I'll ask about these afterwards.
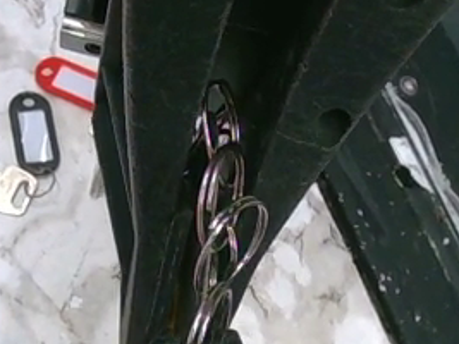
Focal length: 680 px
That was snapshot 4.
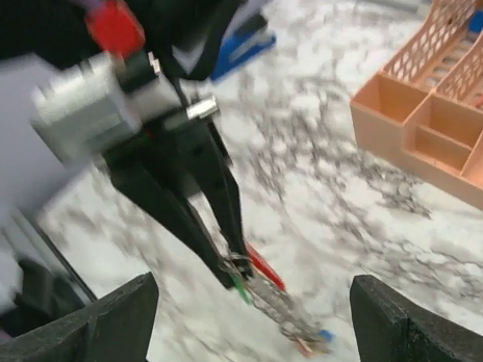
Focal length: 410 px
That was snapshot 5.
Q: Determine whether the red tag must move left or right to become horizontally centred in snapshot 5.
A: right
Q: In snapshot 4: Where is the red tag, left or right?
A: left
